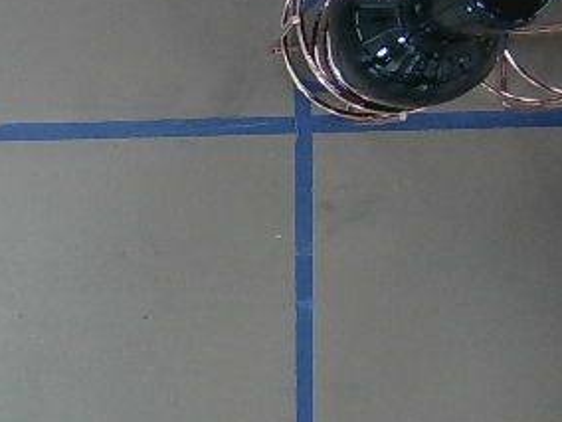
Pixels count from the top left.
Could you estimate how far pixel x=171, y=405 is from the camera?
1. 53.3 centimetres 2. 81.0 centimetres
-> 1. 53.3 centimetres
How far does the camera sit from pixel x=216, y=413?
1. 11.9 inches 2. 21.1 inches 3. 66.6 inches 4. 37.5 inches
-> 2. 21.1 inches
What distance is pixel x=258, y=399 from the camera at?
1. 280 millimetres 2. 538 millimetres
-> 2. 538 millimetres
